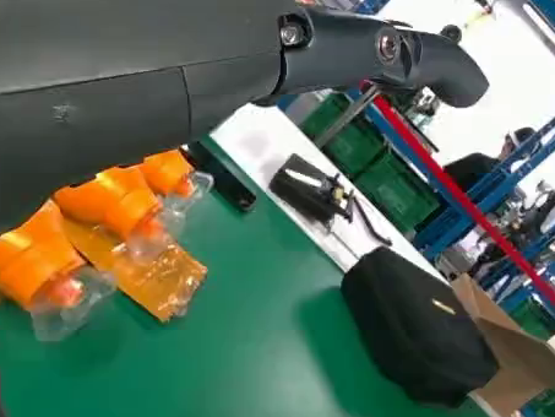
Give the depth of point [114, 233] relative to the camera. 20.9 in
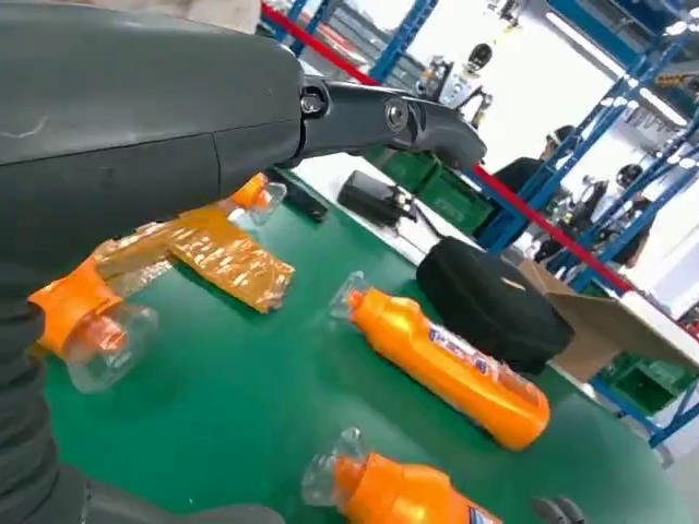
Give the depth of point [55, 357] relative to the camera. 12.9 in
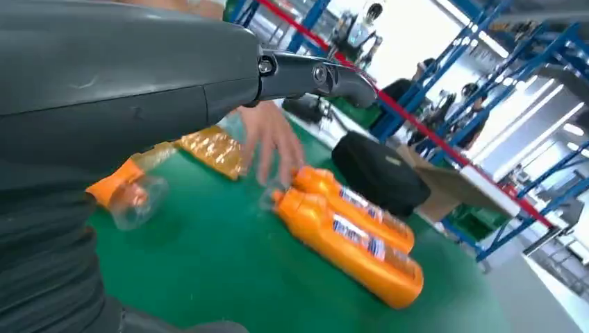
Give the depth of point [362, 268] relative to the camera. 18.0 in
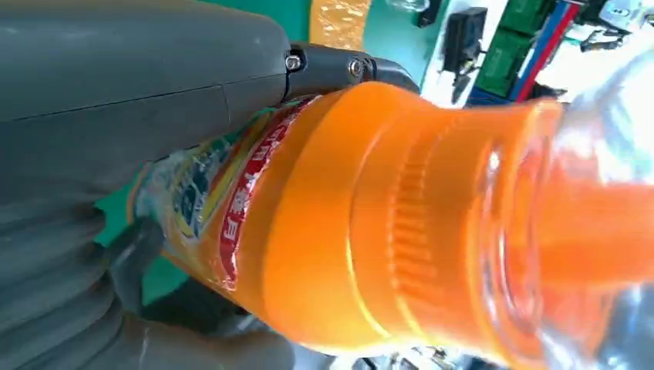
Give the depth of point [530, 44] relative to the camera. 87.0 in
